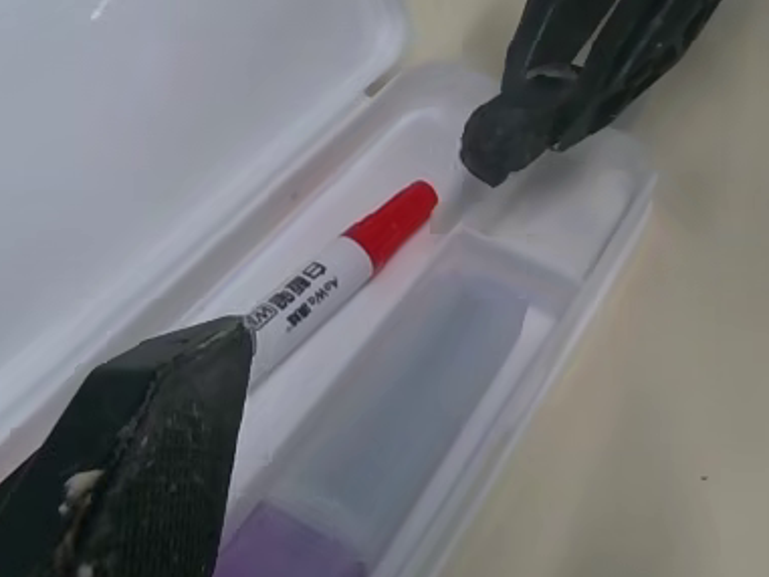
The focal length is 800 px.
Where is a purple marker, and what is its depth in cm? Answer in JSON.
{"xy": [346, 531], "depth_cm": 16.6}
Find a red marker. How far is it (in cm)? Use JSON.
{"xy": [323, 279], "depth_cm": 20.2}
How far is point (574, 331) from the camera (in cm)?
20.6
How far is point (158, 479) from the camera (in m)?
0.071
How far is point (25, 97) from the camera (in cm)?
16.5
